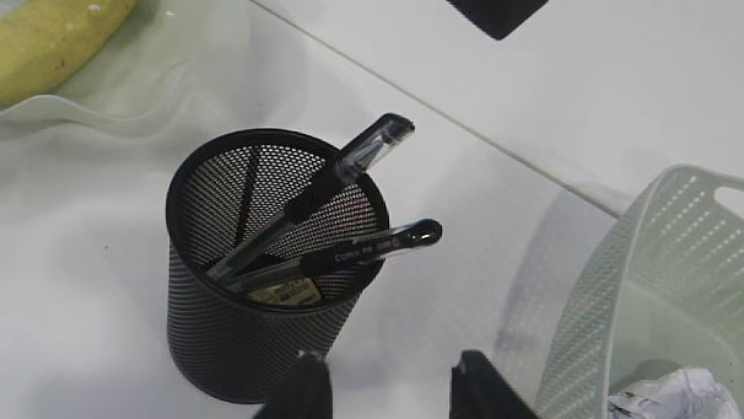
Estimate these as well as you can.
Against the black pen at (391,128), is the basket at (683,284) positioned right or left in this shot?
=> right
To reach where the basket at (683,284) sits, must the black pen at (391,128) move closer to the camera or farther from the camera?
=> farther
vertically in the picture, does the black pen at (391,128) go down or up to reach the basket at (683,284)?
=> down
